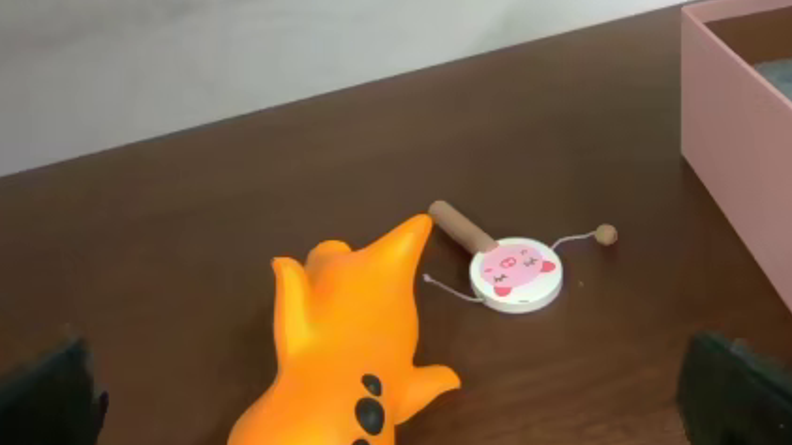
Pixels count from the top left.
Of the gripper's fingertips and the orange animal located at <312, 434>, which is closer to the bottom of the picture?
The orange animal located at <312, 434>
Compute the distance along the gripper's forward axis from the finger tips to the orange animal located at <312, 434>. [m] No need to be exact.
0.08 m
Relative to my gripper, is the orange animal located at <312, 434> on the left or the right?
Left
